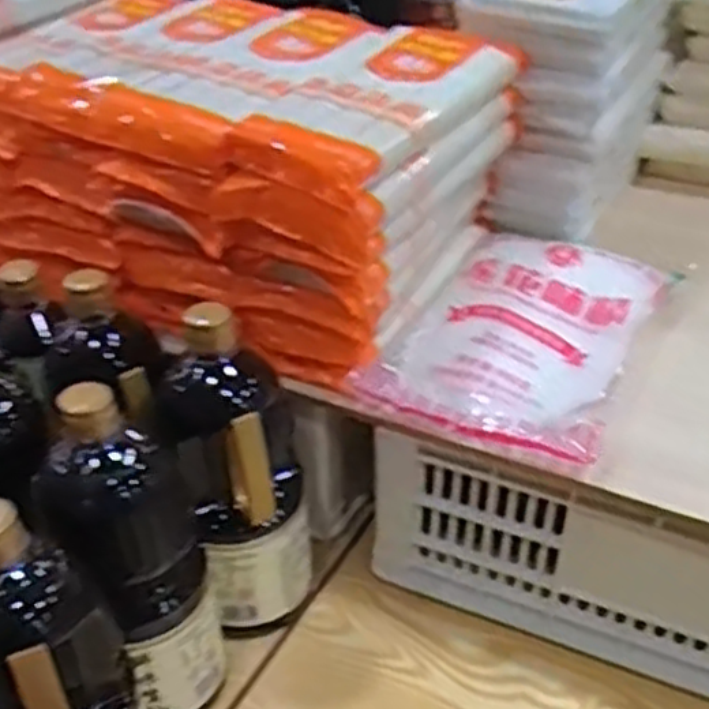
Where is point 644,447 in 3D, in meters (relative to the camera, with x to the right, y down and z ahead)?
(0.207, 0.067, 0.671)

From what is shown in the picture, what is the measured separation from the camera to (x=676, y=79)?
990 mm

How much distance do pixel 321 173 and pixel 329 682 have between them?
392 millimetres

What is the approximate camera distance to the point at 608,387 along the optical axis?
718 mm

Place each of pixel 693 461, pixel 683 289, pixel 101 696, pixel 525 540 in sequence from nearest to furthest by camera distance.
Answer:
pixel 101 696 < pixel 693 461 < pixel 525 540 < pixel 683 289

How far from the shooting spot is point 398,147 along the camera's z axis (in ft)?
2.221

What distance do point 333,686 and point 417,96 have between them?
463mm

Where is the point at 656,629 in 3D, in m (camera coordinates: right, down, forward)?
(0.235, 0.213, 0.717)

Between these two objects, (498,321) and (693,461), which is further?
(498,321)

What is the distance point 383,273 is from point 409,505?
0.645ft

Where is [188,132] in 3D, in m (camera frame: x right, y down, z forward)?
(-0.122, -0.162, 0.706)

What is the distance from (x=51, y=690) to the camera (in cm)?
50.8

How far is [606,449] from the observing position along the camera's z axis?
66.5cm

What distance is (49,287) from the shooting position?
29.85 inches

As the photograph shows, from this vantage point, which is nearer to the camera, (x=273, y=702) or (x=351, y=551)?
(x=273, y=702)

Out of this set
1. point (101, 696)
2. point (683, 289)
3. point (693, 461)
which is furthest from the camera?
point (683, 289)

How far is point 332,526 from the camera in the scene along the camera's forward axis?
33.60 inches

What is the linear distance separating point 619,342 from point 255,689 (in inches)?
15.69

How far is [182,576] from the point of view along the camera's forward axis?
63.0cm

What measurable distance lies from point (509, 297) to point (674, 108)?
0.366 m

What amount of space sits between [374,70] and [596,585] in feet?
1.450

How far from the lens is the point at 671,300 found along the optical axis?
79.4 centimetres
